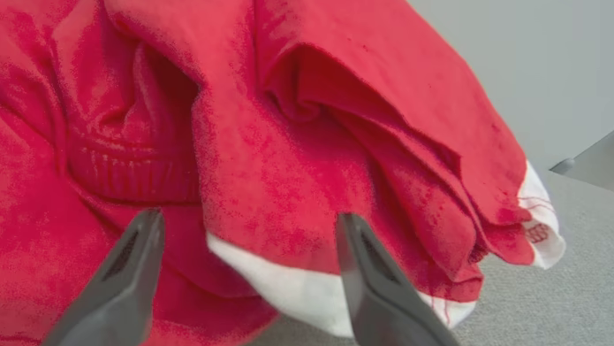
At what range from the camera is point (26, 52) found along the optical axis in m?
0.106

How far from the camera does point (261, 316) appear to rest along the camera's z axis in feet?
0.420

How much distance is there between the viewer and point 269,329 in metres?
0.163

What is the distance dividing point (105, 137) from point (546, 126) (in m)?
0.993

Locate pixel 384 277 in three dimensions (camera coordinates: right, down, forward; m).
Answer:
(0.015, 0.020, 0.087)

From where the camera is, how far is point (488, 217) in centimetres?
14.2

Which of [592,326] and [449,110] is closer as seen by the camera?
[449,110]

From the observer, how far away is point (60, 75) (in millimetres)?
103

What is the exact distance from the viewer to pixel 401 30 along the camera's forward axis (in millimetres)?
138

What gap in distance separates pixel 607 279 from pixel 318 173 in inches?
13.08

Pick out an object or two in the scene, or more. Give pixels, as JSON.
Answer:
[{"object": "clothing", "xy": [199, 91]}]

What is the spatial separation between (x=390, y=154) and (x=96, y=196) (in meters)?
0.082

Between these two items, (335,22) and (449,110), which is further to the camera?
(449,110)

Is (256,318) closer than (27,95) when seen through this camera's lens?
No

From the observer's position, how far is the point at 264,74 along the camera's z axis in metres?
0.111

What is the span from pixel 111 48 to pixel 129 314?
74mm

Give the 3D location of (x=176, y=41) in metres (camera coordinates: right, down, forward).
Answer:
(-0.031, -0.032, 0.101)

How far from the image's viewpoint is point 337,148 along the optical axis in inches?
4.97
